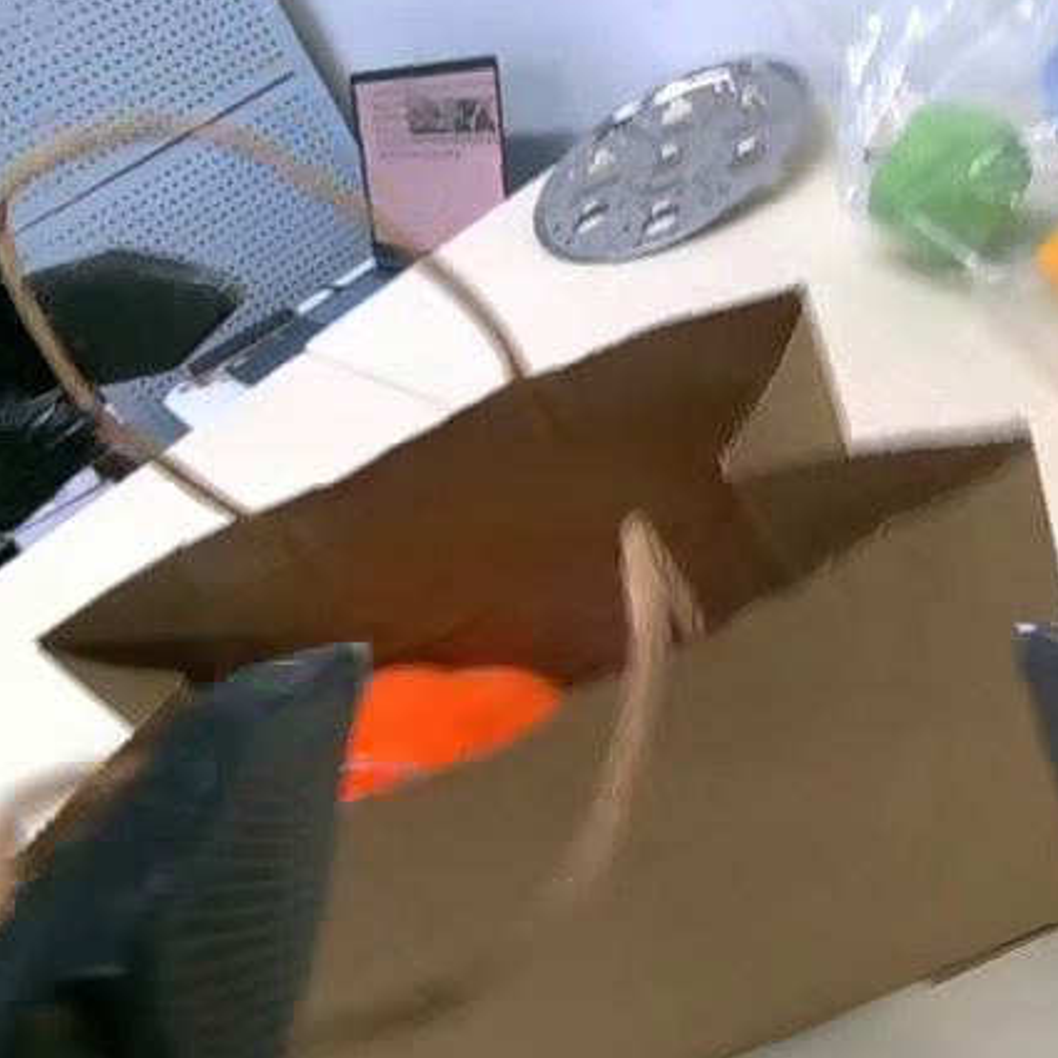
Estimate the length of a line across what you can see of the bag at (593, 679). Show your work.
True size ≈ 17.4 cm
Opposite edges: (480, 405), (746, 1049)
Size in the image = √((746 − 480)² + (1049 − 405)²) = 697 px
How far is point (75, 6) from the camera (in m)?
1.066
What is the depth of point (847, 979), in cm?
24.1
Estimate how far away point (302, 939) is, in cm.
8.4
